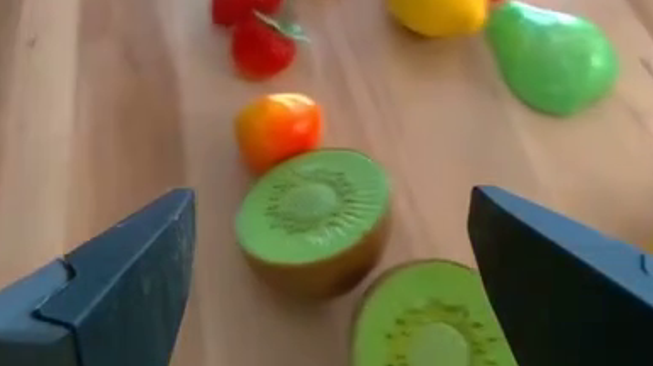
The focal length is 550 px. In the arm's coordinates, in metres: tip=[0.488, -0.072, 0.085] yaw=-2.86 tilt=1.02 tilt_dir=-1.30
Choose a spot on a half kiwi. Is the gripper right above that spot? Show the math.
Half kiwi: at (311, 222)
Spot straight below the gripper: (319, 331)
Error right in the image ≈ -0.004 m
Error up in the image ≈ 0.022 m
Image right, in the arm's axes = (cos(yaw), sin(yaw)) = (cos(-2.86), sin(-2.86)) = (-0.961, -0.278)
Image up, in the arm's axes = (-sin(yaw), cos(yaw)) = (0.278, -0.961)
Move = error right × image right + error up × image up = -0.004 × (-0.961, -0.278) + 0.022 × (0.278, -0.961) = (0.010, -0.020) m
Target = tip + move = (0.488, -0.072) + (0.010, -0.020) = (0.498, -0.092) m
Distance to move = √(0.010² + (-0.020)²) = 0.022 m
Lined up (within 0.02 m)? 0.022 ≥ 0.02, so no
